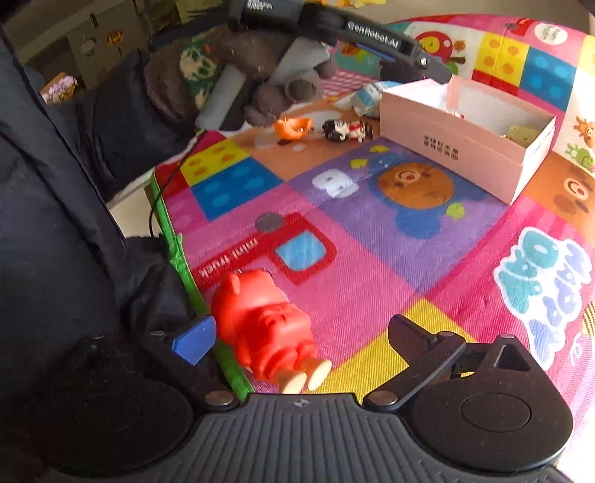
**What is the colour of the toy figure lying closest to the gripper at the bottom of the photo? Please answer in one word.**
Red

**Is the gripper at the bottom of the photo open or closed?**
It is open.

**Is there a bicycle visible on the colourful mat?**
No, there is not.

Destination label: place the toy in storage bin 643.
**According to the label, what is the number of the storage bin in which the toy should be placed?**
The toy should be placed in storage bin 643.

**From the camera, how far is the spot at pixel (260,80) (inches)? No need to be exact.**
7 inches

